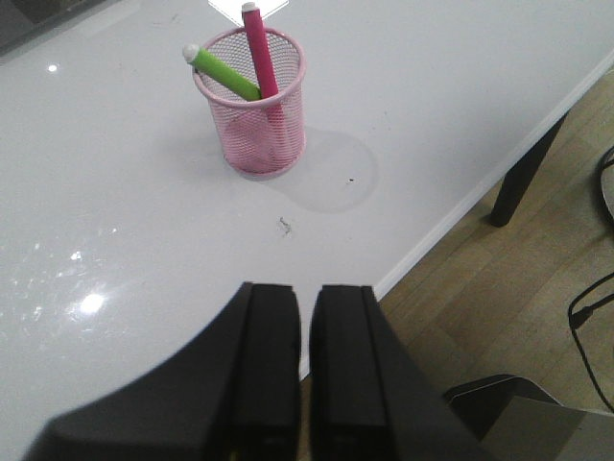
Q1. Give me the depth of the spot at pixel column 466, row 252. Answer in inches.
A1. 49.1 in

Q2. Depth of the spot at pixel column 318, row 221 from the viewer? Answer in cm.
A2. 40.9 cm

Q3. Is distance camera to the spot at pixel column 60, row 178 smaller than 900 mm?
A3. Yep

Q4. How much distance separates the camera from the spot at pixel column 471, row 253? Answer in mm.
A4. 1246 mm

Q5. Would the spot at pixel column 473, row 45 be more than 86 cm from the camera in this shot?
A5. Nope

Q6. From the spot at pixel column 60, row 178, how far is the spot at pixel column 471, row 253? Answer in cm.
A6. 105.0 cm

